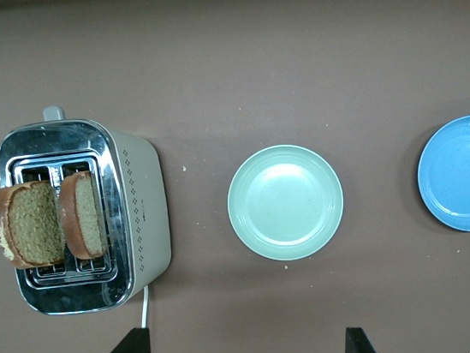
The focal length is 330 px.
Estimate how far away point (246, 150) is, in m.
0.588
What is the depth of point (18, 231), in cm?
37.9
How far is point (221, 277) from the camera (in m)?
0.605
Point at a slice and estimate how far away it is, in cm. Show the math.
Pixel: (30, 236)
Opposite edges: (20, 184), (35, 266)
Apparent size = √((35 - 20)² + (266 - 184)²) = 83 px
True size ≈ 10.0 cm
Depth = focal length · true size / apparent size = 330 · 10.0 / 83 = 39.8 cm
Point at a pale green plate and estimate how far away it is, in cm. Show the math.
Pixel: (285, 199)
Opposite edges: (245, 243), (326, 162)
Apparent size = √((326 - 245)² + (243 - 162)²) = 115 px
True size ≈ 19.8 cm
Depth = focal length · true size / apparent size = 330 · 19.8 / 115 = 56.8 cm
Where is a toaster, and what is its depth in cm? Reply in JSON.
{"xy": [58, 147], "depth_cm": 40.8}
